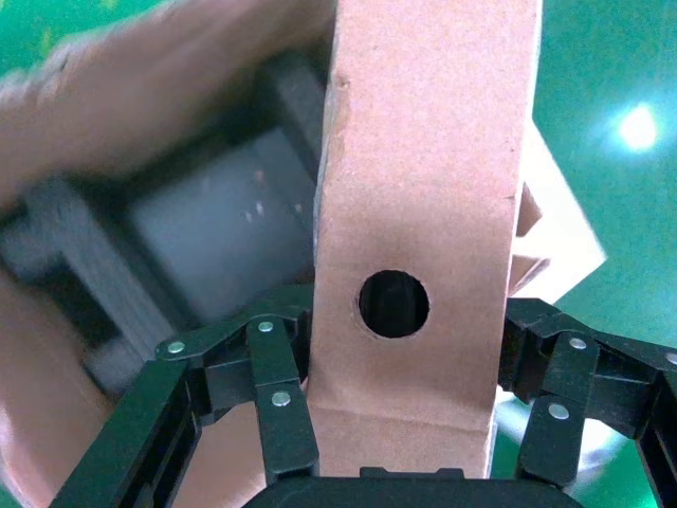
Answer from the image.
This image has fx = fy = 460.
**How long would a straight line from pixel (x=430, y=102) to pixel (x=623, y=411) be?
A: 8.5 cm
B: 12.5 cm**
A

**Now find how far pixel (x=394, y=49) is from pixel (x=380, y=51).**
0.3 cm

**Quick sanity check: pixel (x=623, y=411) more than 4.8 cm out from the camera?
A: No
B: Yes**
B

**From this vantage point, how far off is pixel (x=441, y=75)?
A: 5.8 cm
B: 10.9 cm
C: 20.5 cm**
B

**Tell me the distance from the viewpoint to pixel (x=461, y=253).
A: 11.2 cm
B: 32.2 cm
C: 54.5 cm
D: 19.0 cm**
A

